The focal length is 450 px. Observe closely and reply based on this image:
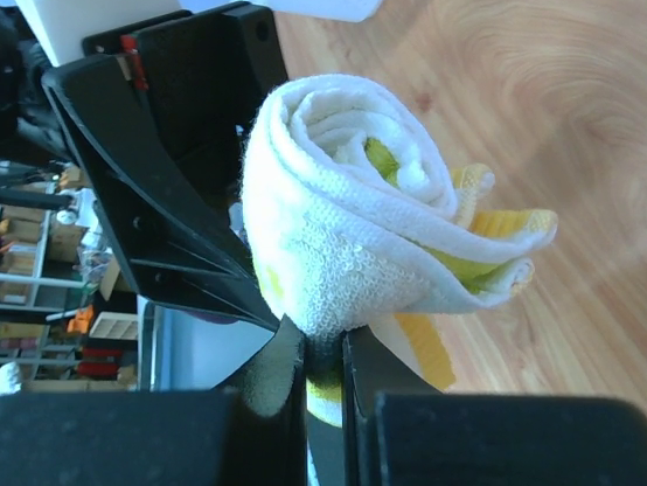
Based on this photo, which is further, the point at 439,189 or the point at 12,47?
the point at 12,47

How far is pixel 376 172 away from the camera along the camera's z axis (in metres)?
0.11

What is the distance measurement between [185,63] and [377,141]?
4.02 inches

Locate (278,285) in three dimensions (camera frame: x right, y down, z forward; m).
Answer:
(-0.011, 0.011, 0.113)

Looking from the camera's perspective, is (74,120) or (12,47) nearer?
(74,120)

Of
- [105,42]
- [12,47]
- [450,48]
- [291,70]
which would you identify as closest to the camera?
[105,42]

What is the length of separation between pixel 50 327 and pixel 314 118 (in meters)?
4.81

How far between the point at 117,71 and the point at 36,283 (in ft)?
14.96

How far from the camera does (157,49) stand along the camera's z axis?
169 mm

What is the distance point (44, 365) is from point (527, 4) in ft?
15.75

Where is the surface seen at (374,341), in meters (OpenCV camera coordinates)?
(0.012, 0.023, 0.106)

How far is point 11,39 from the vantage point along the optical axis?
0.644ft

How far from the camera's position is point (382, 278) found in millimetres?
106

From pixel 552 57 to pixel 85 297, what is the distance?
176.29 inches

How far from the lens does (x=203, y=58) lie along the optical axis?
0.19m

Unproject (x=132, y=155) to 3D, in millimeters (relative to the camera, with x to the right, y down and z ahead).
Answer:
(-65, -29, 154)

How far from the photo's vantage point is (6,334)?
4.00 metres

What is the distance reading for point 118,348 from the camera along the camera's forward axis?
12.478 feet

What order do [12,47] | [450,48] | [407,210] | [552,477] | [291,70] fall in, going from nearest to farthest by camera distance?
1. [552,477]
2. [407,210]
3. [12,47]
4. [450,48]
5. [291,70]

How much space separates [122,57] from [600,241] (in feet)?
0.70

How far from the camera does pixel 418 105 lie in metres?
0.32

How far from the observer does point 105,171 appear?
163 millimetres

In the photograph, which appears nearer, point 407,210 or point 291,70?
point 407,210
